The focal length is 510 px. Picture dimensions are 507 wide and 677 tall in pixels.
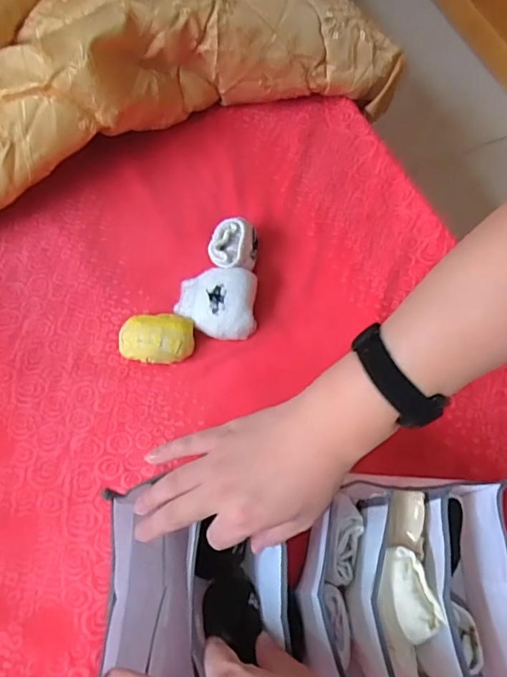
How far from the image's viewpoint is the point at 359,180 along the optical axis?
2.219 feet

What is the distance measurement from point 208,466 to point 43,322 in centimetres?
30.9

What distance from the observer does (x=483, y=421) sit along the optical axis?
55.6cm

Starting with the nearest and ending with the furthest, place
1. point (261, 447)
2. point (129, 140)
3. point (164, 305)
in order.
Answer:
point (261, 447), point (164, 305), point (129, 140)

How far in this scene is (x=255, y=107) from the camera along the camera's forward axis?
70.7 cm

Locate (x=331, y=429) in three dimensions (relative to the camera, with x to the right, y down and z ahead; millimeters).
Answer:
(53, 62, 344)

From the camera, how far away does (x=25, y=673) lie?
455mm

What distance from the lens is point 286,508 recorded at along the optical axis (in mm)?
353

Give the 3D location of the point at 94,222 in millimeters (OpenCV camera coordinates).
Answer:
(-198, -144, 632)

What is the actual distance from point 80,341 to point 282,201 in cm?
30.7

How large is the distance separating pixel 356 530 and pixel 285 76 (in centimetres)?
55.3

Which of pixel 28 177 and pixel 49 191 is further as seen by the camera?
pixel 49 191

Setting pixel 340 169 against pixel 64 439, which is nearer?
pixel 64 439

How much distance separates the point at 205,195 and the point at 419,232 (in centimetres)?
27.5

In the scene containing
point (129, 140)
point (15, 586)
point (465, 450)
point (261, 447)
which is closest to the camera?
point (261, 447)

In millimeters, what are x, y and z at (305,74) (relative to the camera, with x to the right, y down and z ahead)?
(68, -343, 660)

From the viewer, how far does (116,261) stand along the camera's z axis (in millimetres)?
618

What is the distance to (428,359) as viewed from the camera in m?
0.313

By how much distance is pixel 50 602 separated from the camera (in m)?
0.479

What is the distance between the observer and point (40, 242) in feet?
2.031

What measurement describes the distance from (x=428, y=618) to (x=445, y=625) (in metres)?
0.014

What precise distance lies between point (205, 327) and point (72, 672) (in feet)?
1.134
